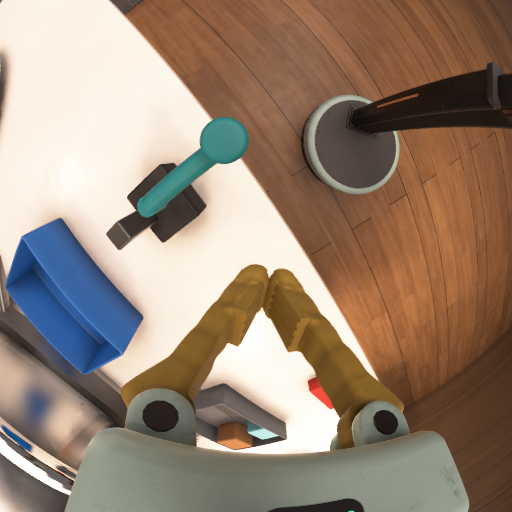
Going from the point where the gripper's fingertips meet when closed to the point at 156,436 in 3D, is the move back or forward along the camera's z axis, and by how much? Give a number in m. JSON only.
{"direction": "back", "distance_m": 0.096}

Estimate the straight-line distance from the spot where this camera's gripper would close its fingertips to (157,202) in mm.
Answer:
84

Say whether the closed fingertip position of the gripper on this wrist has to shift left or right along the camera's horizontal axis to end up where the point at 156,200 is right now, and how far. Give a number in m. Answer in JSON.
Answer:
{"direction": "left", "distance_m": 0.067}

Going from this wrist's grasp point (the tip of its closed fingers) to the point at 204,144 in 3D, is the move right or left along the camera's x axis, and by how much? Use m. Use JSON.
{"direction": "left", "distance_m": 0.032}

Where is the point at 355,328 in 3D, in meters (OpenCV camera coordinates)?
(0.681, 0.496, 1.426)

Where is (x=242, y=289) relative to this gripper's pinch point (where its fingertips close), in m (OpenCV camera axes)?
(-0.012, -0.002, -0.027)

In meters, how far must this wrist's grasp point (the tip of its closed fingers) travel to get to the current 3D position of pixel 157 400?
0.094

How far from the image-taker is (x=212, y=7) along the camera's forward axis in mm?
646

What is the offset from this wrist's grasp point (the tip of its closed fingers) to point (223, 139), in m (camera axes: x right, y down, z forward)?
(-0.022, -0.078, -0.028)

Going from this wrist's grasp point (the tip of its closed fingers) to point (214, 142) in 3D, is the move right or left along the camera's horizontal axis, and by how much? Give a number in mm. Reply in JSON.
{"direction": "left", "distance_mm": 27}

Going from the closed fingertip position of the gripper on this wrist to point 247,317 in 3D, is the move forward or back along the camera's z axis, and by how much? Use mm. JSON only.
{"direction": "back", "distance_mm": 38}

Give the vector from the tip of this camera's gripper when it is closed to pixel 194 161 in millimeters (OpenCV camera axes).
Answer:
(-41, -72, -13)

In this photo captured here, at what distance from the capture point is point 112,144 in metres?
0.201

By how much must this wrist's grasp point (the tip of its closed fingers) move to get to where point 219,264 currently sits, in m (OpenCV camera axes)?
(-0.047, -0.008, 0.127)

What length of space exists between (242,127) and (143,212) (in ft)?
0.269

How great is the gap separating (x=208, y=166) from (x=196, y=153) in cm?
1.1

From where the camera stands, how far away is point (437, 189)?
1.027 m

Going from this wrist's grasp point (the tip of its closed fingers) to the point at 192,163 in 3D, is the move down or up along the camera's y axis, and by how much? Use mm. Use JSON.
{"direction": "up", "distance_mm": 71}

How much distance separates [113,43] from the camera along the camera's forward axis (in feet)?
0.482

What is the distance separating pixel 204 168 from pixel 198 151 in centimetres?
1.1
